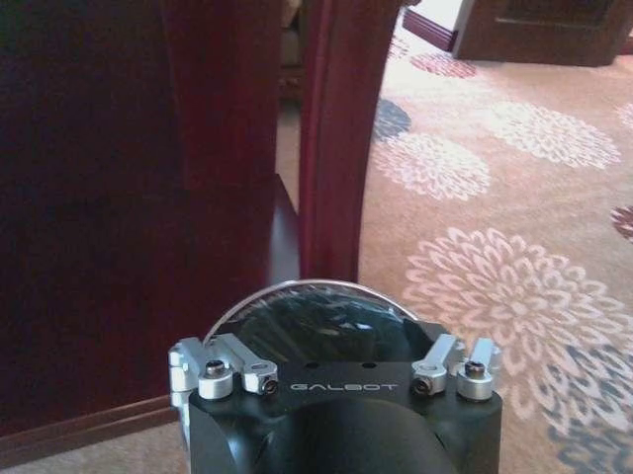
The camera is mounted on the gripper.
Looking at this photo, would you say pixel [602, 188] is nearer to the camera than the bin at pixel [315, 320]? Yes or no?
No.
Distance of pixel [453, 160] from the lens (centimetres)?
107.7 centimetres.
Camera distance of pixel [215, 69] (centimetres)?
63.2 centimetres.
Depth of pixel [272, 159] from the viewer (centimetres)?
77.6 centimetres.
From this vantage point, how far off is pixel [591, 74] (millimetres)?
1761 millimetres.
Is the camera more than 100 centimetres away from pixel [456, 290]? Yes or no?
No.
